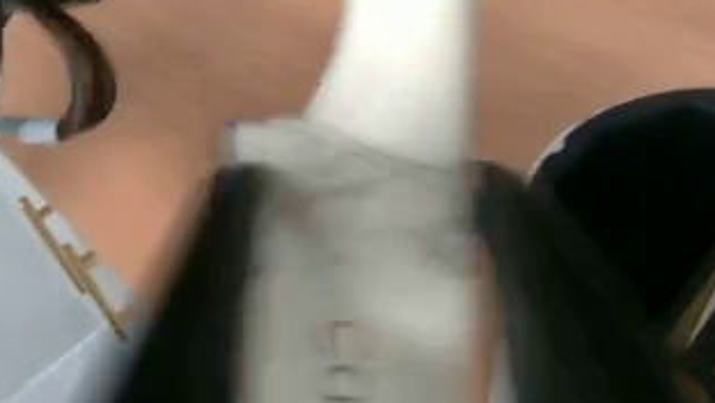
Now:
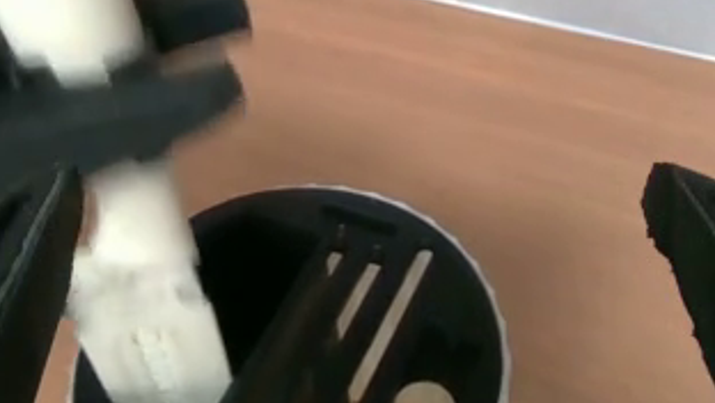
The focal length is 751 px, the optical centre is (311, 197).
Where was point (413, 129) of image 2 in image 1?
out of view
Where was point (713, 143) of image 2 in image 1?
out of view
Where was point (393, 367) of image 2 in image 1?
out of view
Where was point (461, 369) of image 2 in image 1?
out of view
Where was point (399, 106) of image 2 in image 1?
out of view
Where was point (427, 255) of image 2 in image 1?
out of view
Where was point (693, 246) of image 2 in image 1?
on the gripper
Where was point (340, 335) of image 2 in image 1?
out of view
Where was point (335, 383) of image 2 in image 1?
out of view
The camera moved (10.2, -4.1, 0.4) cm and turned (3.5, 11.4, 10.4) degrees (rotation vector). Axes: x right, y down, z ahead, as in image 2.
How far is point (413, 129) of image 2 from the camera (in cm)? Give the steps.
Match in image 1: out of view, so can't triangulate
Depth by eye ≈ 57.9 cm
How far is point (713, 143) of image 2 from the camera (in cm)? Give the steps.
Match in image 1: out of view, so can't triangulate
Depth by eye ≈ 52.1 cm
